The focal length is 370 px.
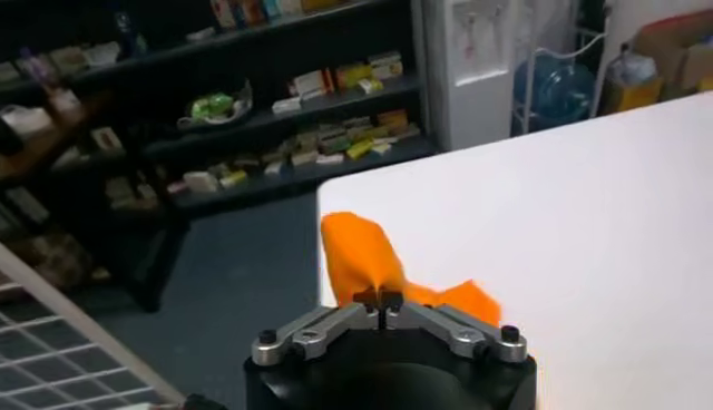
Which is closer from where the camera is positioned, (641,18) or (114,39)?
(114,39)

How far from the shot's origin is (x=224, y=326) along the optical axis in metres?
1.435

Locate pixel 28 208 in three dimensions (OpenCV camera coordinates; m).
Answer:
(-1.796, -0.011, 1.990)

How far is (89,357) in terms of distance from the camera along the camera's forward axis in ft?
4.753

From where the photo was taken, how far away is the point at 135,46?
1491 mm

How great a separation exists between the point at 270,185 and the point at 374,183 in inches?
51.61

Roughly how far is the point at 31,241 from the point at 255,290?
1177 mm

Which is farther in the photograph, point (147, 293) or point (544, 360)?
point (147, 293)

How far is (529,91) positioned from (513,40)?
295 millimetres

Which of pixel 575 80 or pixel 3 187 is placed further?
pixel 575 80

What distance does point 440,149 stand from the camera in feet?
6.120

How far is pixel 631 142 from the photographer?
565 millimetres

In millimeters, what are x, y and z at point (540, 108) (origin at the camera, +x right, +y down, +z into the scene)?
(871, -484, 1730)

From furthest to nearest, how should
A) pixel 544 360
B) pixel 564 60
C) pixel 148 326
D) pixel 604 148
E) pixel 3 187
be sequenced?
1. pixel 564 60
2. pixel 148 326
3. pixel 3 187
4. pixel 604 148
5. pixel 544 360

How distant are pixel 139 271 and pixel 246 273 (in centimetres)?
54.4

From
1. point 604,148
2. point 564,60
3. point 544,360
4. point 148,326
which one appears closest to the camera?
point 544,360

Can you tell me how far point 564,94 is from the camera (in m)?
1.672

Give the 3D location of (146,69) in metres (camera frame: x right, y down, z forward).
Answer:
(-0.988, -0.662, 1.711)

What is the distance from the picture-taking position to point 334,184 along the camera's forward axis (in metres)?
0.645

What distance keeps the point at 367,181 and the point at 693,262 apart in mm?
437

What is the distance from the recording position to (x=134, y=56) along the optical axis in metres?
1.512

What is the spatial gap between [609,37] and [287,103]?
1.671 meters

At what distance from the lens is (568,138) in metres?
0.603
